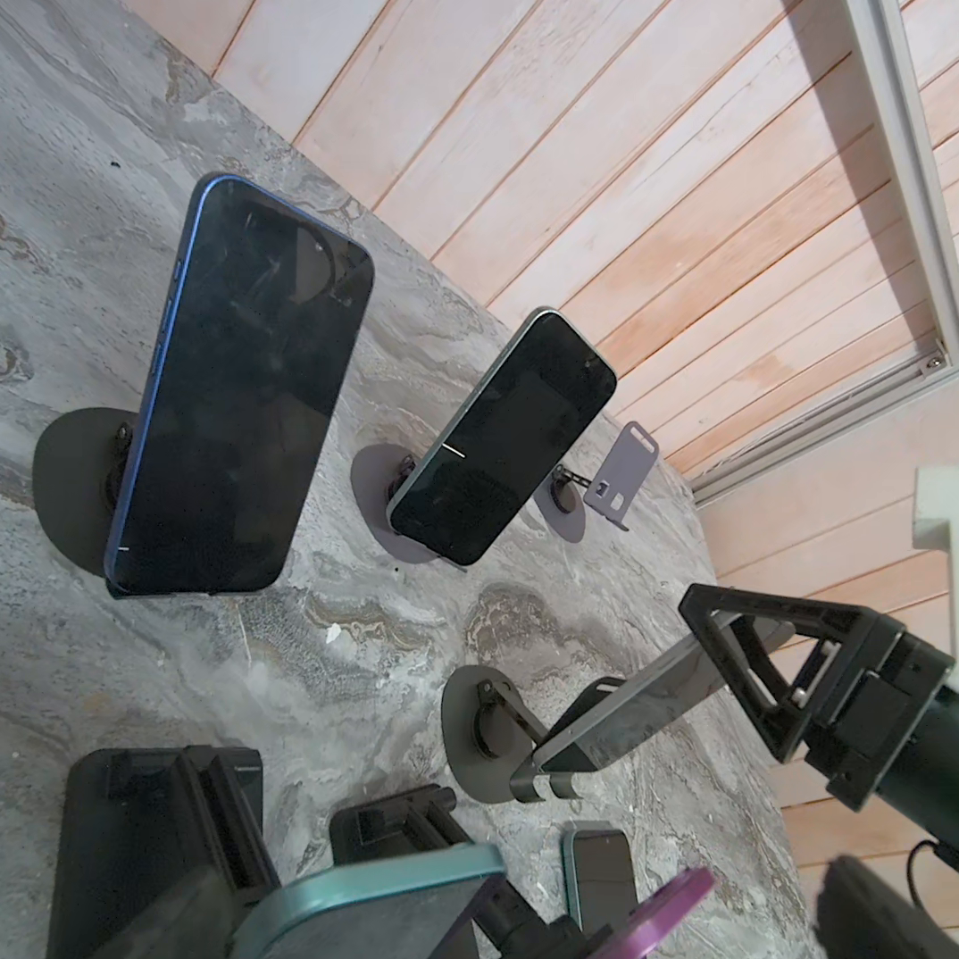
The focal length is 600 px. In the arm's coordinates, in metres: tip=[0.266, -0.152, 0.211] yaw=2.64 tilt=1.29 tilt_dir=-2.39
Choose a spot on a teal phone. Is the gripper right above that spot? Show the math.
Teal phone: at (334, 943)
Going straight down, the gripper lands at: (334, 928)
Offset right in the picture ≈ 0.008 m
Offset up in the picture ≈ 0.000 m
Picture right, in the arm's axes = (cos(yaw), sin(yaw)) = (cos(2.64), sin(2.64)) = (-0.877, 0.481)
Picture up, in the arm's axes = (-sin(yaw), cos(yaw)) = (-0.481, -0.877)
Move = offset right · picture right + offset up · picture up = 0.008 · (-0.877, 0.481) + 0.000 · (-0.481, -0.877) = (-0.007, 0.004) m
Target = tip + move = (0.266, -0.152) + (-0.007, 0.004) = (0.259, -0.148) m
Length of the move = √((-0.007)² + 0.004²) = 0.008 m
Lined up (within 0.02 m)? 0.008 < 0.02, so yes
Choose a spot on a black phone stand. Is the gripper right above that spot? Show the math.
Black phone stand: at (84, 440)
Going straight down, the gripper lands at: (334, 928)
Offset right in the picture ≈ -0.078 m
Offset up in the picture ≈ 0.177 m
Picture right, in the arm's axes = (cos(yaw), sin(yaw)) = (cos(2.64), sin(2.64)) = (-0.877, 0.481)
Picture up, in the arm's axes = (-sin(yaw), cos(yaw)) = (-0.481, -0.877)
Move = offset right · picture right + offset up · picture up = -0.078 · (-0.877, 0.481) + 0.177 · (-0.481, -0.877) = (-0.017, -0.193) m
Target = tip + move = (0.266, -0.152) + (-0.017, -0.193) = (0.249, -0.345) m
Length of the move = √((-0.017)² + (-0.193)²) = 0.194 m
Lined up (within 0.02 m)? 0.194 ≥ 0.02, so no
